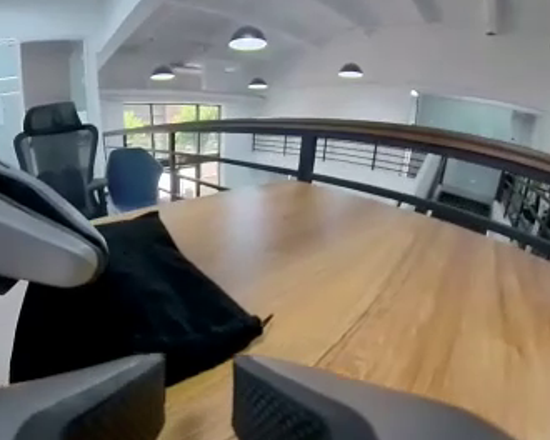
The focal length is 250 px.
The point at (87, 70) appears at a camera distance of 2.35 m.
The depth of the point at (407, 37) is 4.58 m.
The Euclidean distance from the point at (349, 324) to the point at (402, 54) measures 6.38 m.
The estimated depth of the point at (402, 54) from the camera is 4.81 m.
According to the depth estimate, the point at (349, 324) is 0.28 m from the camera.
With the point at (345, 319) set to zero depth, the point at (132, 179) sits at 1.21 m.
